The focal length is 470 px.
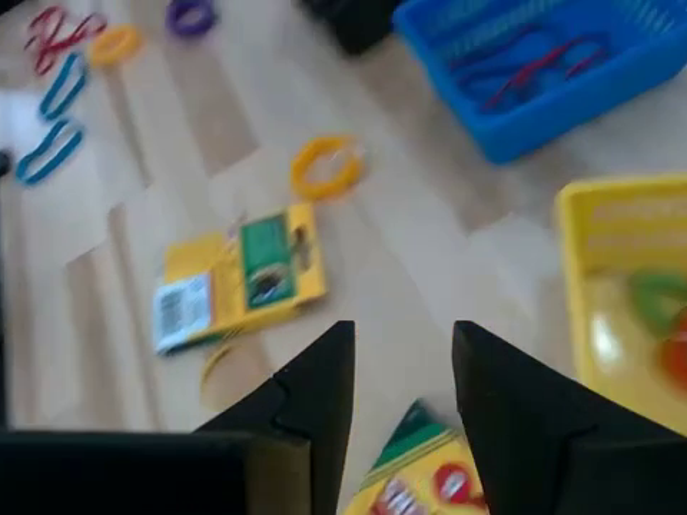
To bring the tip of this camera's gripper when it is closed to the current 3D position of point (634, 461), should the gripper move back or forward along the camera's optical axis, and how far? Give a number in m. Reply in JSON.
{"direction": "back", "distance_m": 0.064}

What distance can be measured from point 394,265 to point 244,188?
13.1cm

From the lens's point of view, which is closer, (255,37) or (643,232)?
(643,232)

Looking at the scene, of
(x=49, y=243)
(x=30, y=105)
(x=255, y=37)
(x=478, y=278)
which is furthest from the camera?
(x=30, y=105)

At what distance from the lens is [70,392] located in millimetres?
310

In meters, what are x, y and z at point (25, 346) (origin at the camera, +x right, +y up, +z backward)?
(-0.228, -0.064, -0.338)

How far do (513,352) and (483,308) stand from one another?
173mm

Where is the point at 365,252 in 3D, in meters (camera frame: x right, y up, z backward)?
(0.014, 0.003, -0.287)

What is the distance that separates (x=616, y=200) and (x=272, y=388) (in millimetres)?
193

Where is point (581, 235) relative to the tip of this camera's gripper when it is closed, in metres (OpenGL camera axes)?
(0.103, 0.030, -0.115)

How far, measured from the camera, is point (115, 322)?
0.323 m

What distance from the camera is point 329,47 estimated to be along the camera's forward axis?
1.218ft

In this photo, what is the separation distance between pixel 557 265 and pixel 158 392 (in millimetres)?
248

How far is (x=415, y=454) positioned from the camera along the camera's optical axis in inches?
8.51

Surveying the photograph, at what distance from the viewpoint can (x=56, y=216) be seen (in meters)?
0.387

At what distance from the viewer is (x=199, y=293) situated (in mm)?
297

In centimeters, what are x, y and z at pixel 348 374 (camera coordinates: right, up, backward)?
(0.1, -2.1, -8.5)

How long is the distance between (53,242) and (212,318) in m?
0.180

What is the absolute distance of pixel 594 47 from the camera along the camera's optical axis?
0.292 meters

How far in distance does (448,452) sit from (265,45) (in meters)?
0.348

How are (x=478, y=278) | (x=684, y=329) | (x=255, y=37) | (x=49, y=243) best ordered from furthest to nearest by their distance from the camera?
1. (x=255, y=37)
2. (x=49, y=243)
3. (x=478, y=278)
4. (x=684, y=329)

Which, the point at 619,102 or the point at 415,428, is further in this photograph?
the point at 619,102

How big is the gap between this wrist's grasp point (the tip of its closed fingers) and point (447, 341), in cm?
14.9

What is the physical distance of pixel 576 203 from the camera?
205 millimetres

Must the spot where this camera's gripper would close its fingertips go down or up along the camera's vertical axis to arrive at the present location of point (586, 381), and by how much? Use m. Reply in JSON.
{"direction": "down", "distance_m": 0.028}

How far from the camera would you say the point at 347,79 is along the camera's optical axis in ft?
1.154

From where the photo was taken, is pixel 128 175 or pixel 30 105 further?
pixel 30 105
